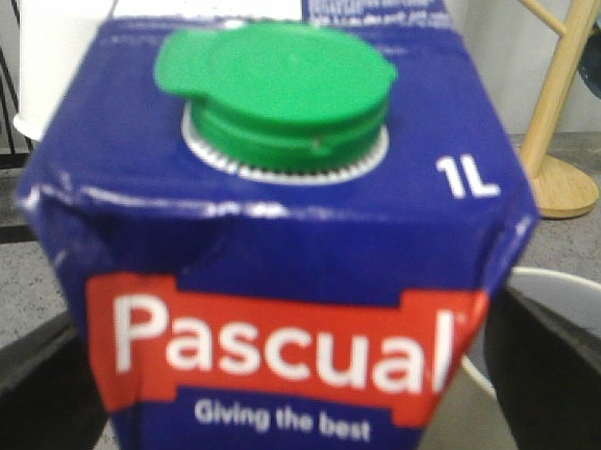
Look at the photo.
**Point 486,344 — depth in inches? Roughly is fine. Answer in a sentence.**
Point 486,344 lies at roughly 4 in from the camera.

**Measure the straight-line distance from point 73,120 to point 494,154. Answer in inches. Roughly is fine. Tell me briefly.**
Straight-line distance, point 73,120 to point 494,154: 2 in.

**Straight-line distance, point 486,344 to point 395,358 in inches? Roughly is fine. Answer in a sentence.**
Going straight from point 486,344 to point 395,358 covers 2 in.

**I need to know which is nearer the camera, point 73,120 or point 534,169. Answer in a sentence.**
When point 73,120 and point 534,169 are compared by distance to the camera, the closer is point 73,120.

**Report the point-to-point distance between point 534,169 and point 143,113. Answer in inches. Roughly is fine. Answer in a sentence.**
A string stretched from point 534,169 to point 143,113 would measure 18 in.

